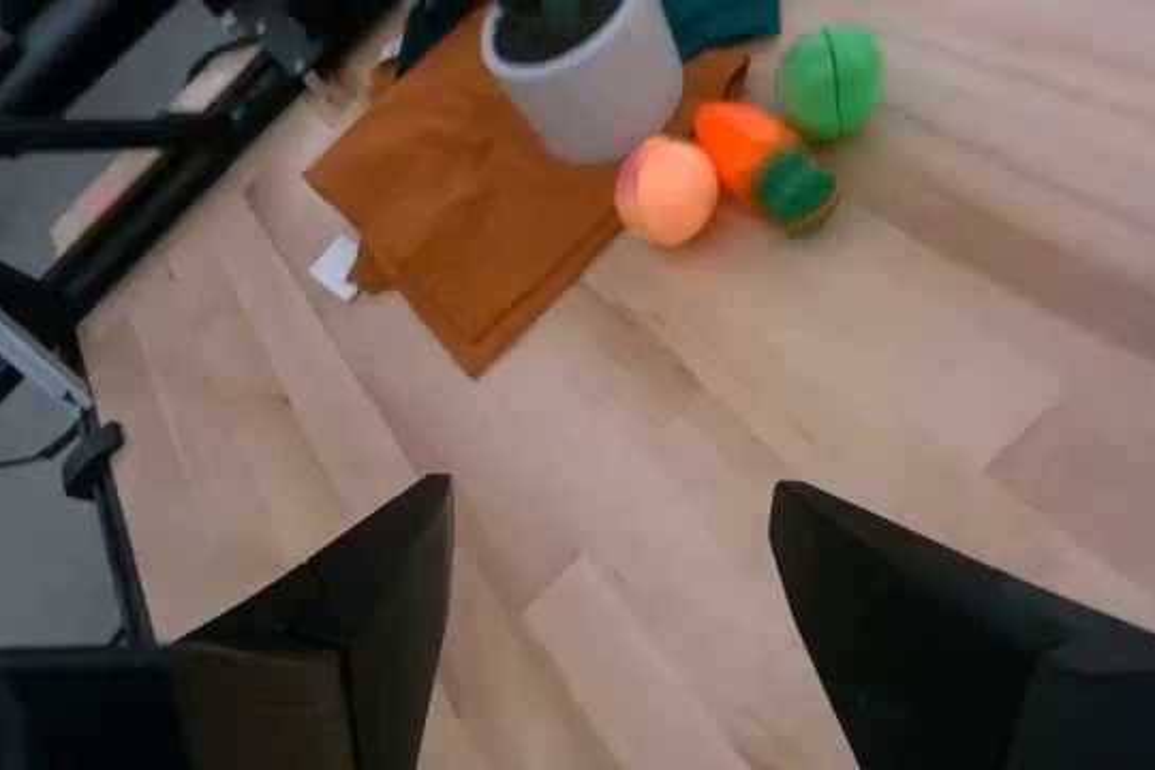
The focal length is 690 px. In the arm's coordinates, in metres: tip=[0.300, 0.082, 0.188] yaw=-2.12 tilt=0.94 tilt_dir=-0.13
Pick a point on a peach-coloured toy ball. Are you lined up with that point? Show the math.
Peach-coloured toy ball: pixel (666, 182)
Spot straight below the gripper: (817, 645)
Gap right in the picture ~ -0.026 m
Gap up in the picture ~ 0.204 m
Picture right, in the arm's axes = (cos(yaw), sin(yaw)) = (cos(-2.12), sin(-2.12)) = (-0.522, -0.853)
Picture up, in the arm's axes = (-sin(yaw), cos(yaw)) = (0.853, -0.522)
Move = gap right * picture right + gap up * picture up = -0.026 * (-0.522, -0.853) + 0.204 * (0.853, -0.522) = (0.188, -0.084) m
Target = tip + move = (0.300, 0.082) + (0.188, -0.084) = (0.488, -0.002) m
Distance to move = sqrt(0.188**2 + (-0.084)**2) = 0.206 m
Lined up (within 0.02 m)? 0.206 >= 0.02, so no
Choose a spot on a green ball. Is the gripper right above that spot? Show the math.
Green ball: pixel (833, 63)
Spot straight below the gripper: (817, 645)
Gap right in the picture ~ 0.056 m
Gap up in the picture ~ 0.240 m
Picture right, in the arm's axes = (cos(yaw), sin(yaw)) = (cos(-2.12), sin(-2.12)) = (-0.522, -0.853)
Picture up, in the arm's axes = (-sin(yaw), cos(yaw)) = (0.853, -0.522)
Move = gap right * picture right + gap up * picture up = 0.056 * (-0.522, -0.853) + 0.240 * (0.853, -0.522) = (0.175, -0.173) m
Target = tip + move = (0.300, 0.082) + (0.175, -0.173) = (0.475, -0.091) m
Distance to move = sqrt(0.175**2 + (-0.173)**2) = 0.246 m
Lined up (within 0.02 m)? 0.246 >= 0.02, so no
